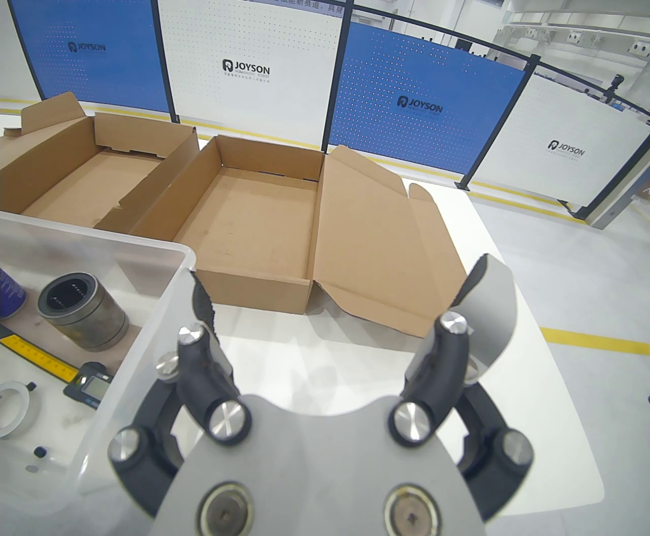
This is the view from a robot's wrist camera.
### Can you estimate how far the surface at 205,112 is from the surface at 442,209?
2.55 m

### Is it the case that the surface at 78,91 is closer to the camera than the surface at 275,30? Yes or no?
no

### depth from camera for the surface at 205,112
2.26 m

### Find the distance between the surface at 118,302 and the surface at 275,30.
2.32 m

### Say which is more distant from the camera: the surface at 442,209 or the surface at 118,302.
the surface at 442,209

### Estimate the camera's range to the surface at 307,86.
2.02 m

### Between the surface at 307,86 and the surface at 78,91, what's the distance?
2.30 m

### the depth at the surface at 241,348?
0.27 m

